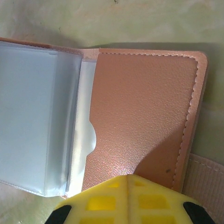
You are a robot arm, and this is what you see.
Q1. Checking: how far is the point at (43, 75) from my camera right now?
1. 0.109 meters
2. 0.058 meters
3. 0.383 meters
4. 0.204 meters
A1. 1

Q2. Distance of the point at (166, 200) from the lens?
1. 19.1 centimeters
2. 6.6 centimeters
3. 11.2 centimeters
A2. 2

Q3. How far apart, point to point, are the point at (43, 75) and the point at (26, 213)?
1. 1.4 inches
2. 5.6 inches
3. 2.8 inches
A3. 2

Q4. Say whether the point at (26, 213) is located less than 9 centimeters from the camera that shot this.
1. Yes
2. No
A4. 2

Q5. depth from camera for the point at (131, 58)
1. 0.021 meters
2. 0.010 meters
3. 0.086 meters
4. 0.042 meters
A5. 3

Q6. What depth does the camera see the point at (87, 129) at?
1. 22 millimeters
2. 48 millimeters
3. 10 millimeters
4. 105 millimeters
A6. 4

